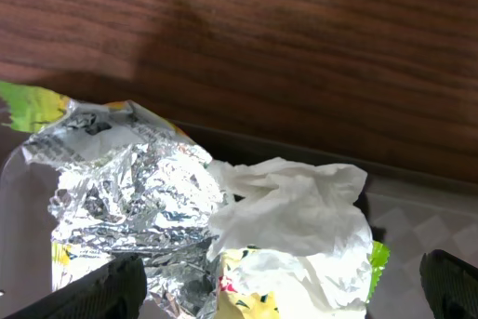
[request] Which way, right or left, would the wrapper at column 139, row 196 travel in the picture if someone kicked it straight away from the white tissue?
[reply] left
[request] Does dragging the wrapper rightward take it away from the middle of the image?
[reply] no
